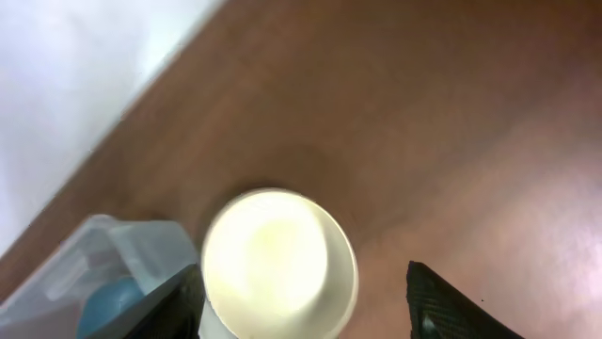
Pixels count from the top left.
Along the camera's viewing axis, the cream bowl near (280, 264) is four hundred twenty-one millimetres out.
The distance from the camera to pixel (224, 114) is four hundred fifty-two millimetres.
The estimated distance from the cream bowl near (280, 264) to pixel (477, 109) is three hundred nineteen millimetres.
Pixel (595, 220) sits three hundred thirty-two millimetres from the camera.
As the crow flies, pixel (224, 114) to pixel (425, 116) is two hundred seventy-eight millimetres.
The camera sees pixel (379, 234) at a depth of three hundred ninety-one millimetres.
distance from pixel (595, 220) to pixel (228, 300) is roughly four hundred forty-seven millimetres
